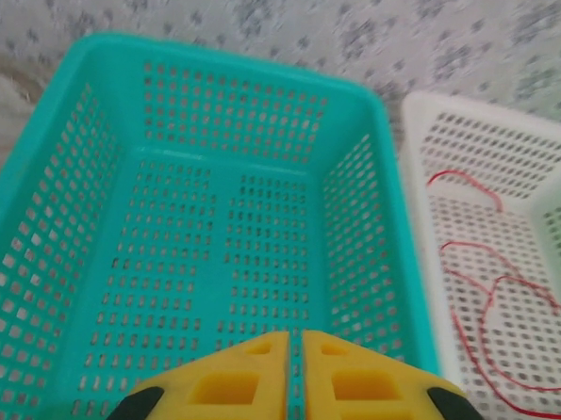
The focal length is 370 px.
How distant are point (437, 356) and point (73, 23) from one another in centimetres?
46.0

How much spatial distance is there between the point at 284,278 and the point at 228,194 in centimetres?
10.0

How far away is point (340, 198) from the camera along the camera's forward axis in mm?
348

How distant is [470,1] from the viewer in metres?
0.363

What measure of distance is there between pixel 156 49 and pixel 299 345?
0.269m

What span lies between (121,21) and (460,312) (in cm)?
45.4

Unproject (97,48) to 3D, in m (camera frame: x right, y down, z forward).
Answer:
(-0.142, -0.126, 0.289)

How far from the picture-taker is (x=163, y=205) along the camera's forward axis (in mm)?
344

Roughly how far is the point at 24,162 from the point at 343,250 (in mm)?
238

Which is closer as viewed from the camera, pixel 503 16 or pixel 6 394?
pixel 6 394

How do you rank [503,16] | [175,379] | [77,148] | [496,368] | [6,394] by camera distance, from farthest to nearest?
[503,16], [496,368], [77,148], [6,394], [175,379]

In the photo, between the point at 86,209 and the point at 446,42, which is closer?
the point at 86,209

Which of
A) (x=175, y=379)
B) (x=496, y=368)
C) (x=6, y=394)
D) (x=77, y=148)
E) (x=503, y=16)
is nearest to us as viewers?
(x=175, y=379)

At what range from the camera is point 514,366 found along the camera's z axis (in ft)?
1.080

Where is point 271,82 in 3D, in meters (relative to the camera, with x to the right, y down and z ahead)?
(-0.008, -0.113, 0.329)

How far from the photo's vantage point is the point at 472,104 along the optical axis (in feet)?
1.211

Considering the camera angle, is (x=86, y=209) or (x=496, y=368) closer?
(x=86, y=209)

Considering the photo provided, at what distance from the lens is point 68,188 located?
10.41 inches

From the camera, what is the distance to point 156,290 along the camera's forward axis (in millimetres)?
300

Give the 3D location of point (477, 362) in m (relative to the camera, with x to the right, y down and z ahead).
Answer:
(0.177, 0.137, 0.324)

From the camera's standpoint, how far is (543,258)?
411 millimetres

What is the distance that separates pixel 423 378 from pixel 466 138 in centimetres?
38.3

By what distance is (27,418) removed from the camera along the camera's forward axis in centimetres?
22.5
